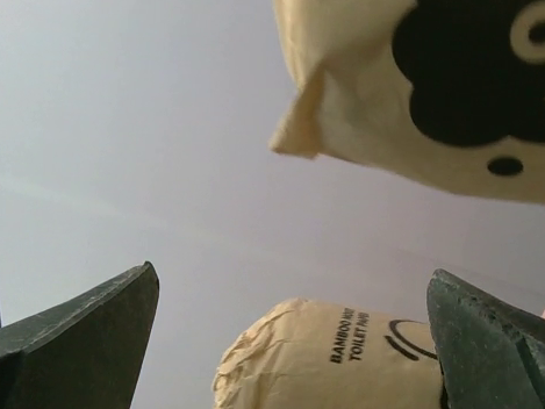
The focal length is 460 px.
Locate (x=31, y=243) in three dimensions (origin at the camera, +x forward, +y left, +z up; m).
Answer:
(0.540, 0.280, -0.046)

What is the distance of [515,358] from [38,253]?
1.832 ft

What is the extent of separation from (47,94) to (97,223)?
13.7 cm

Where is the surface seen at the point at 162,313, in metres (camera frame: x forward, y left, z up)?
(0.508, 0.122, -0.121)

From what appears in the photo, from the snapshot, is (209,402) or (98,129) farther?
(209,402)

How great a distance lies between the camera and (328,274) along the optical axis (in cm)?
42.2

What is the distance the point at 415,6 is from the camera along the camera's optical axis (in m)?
0.067

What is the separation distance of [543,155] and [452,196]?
0.300m

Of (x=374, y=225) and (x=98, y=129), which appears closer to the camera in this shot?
(x=374, y=225)

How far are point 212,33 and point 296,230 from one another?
0.598 feet

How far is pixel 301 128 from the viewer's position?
0.090 metres

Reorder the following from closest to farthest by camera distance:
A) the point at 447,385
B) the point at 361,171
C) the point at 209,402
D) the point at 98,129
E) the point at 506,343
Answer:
the point at 506,343 → the point at 447,385 → the point at 361,171 → the point at 98,129 → the point at 209,402

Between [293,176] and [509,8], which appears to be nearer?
[509,8]

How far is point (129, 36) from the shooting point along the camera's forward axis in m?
0.402

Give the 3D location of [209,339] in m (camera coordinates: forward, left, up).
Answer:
(0.499, 0.069, -0.149)

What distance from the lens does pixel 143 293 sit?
5.43 inches

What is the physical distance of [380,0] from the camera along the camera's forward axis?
2.71 inches

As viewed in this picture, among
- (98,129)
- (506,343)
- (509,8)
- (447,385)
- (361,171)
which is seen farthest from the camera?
(98,129)

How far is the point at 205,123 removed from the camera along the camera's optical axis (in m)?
0.409

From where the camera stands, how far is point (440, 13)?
6.7 cm

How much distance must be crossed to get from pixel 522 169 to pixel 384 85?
0.029 m

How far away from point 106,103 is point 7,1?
0.125m

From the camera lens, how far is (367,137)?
3.39 inches
